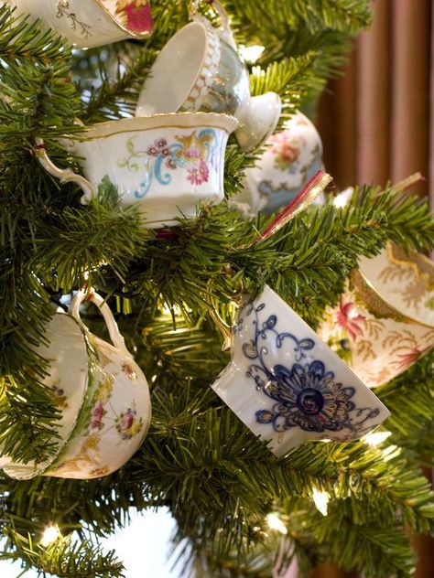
**Which is farther away in this picture, the white porcelain teacup at pixel (153, 162) or the pink floral teacup at pixel (283, 166)?
A: the pink floral teacup B: the white porcelain teacup**
A

**Compute the norm of the vector from the white porcelain teacup at pixel (153, 162) to the pink floral teacup at pixel (283, 166).
A: 14.6 cm B: 40.1 cm C: 24.2 cm**
C

